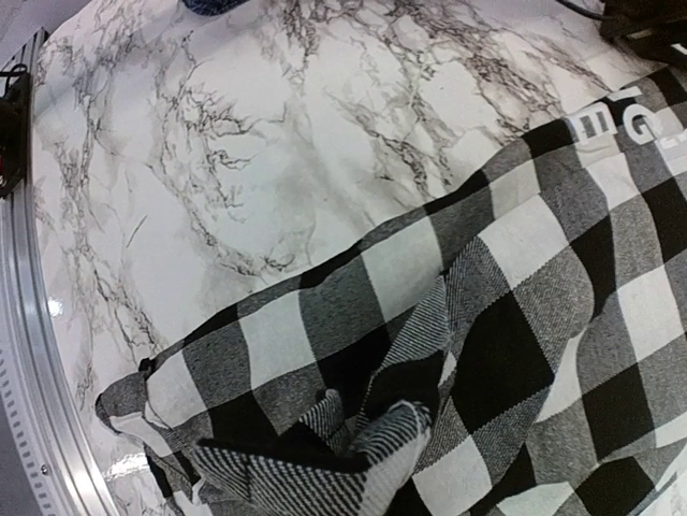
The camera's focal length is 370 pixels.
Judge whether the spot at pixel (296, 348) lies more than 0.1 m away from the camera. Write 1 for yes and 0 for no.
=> 1
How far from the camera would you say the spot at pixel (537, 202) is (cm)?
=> 14.8 cm
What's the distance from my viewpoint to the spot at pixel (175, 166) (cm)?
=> 25.1 cm
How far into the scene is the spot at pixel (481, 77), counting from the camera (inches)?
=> 8.7 in
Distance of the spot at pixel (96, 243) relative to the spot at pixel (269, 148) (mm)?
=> 161 mm
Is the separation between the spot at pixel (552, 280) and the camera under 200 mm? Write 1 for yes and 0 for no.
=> 1
